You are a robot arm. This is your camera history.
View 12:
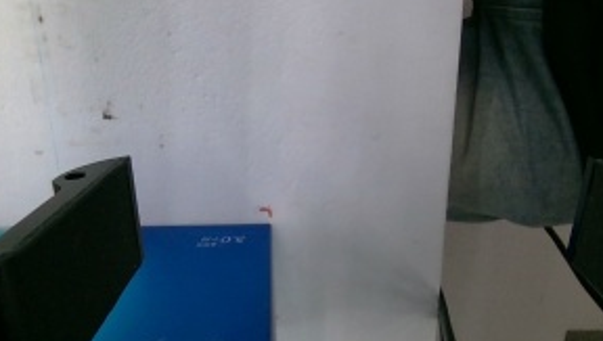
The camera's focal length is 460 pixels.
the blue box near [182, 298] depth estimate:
10.3 inches
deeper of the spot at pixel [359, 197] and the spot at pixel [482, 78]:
The spot at pixel [482, 78]
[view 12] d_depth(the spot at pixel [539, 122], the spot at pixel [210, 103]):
3.2 inches
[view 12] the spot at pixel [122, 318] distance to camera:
9.6 inches
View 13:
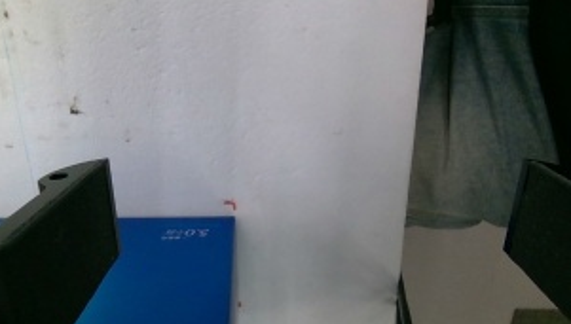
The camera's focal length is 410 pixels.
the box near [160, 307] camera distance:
8.8 inches
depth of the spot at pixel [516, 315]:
47.5 inches
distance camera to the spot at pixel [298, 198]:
13.2 inches
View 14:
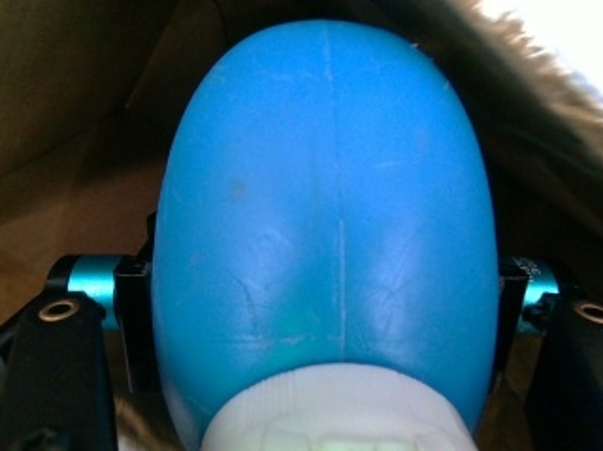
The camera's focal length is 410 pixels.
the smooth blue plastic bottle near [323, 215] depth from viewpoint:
2.6 inches
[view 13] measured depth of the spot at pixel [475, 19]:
15.7 inches
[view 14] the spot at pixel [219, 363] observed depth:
2.5 inches
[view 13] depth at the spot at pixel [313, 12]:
11.6 inches
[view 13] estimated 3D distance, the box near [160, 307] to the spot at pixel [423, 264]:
40.1 inches
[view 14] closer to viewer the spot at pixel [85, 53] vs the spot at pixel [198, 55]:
The spot at pixel [85, 53]
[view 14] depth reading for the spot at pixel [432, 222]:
2.7 inches
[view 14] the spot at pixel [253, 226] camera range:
2.6 inches
